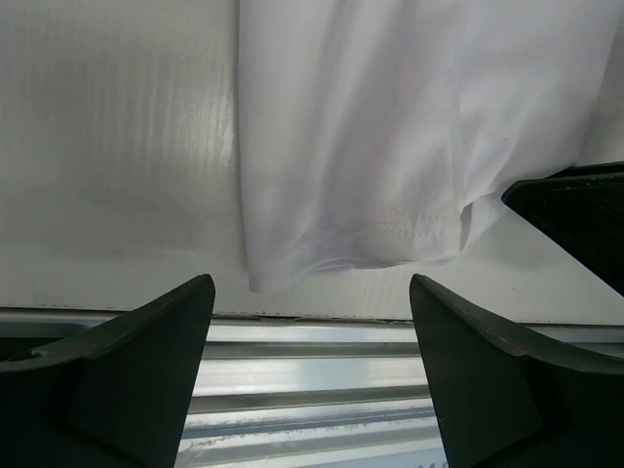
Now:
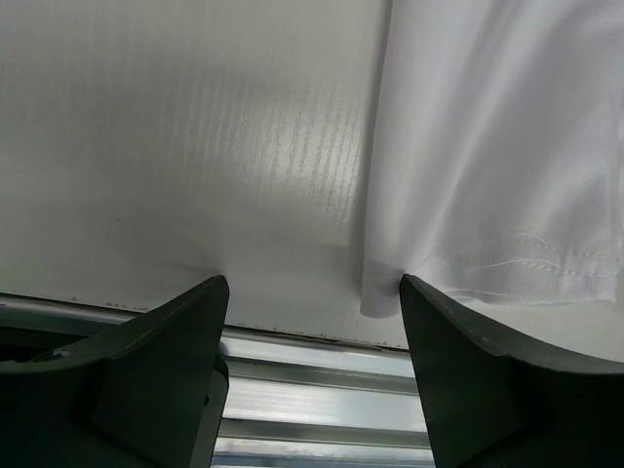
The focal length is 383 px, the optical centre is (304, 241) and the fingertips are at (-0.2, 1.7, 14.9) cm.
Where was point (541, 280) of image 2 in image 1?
[397, 243]
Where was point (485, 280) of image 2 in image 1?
[354, 247]
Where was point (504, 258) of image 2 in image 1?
[365, 226]
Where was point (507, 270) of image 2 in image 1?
[370, 237]
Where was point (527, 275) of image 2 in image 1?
[386, 240]
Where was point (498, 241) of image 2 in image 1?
[360, 210]
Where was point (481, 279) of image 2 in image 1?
[352, 246]
